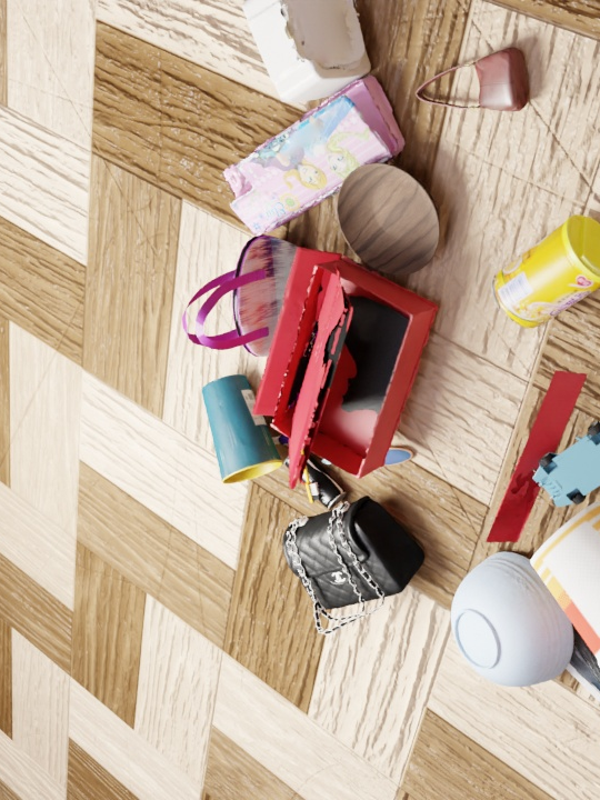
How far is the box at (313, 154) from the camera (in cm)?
107.1
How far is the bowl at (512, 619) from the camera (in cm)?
110.9
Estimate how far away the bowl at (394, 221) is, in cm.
103.8
